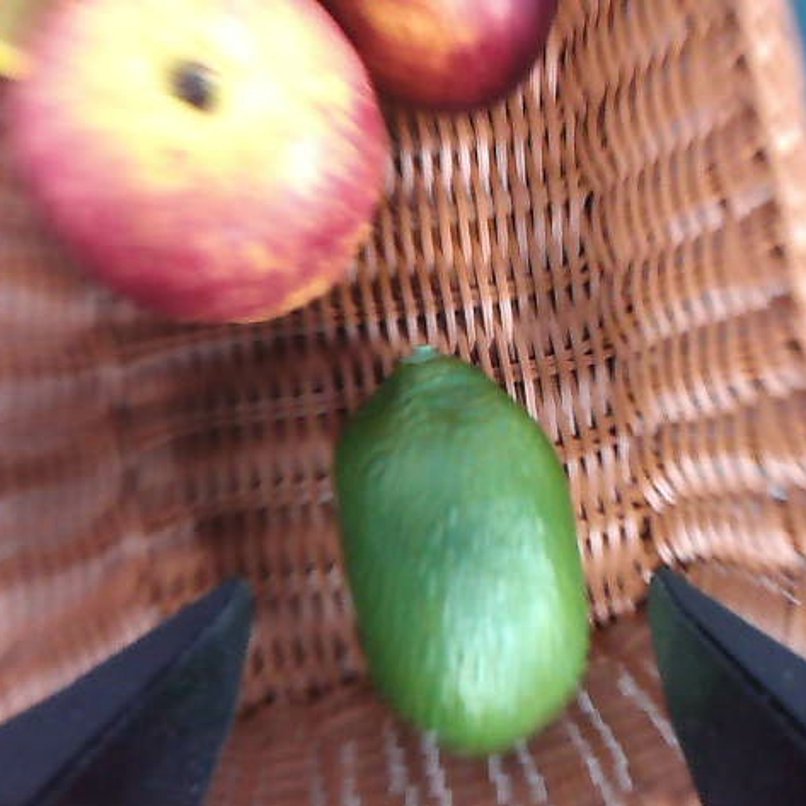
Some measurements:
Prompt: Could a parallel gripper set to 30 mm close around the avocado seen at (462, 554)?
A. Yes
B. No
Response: B.

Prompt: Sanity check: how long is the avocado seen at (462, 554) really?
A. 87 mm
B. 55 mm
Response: A.

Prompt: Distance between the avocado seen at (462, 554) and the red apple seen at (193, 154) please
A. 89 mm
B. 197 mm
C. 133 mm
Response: A.

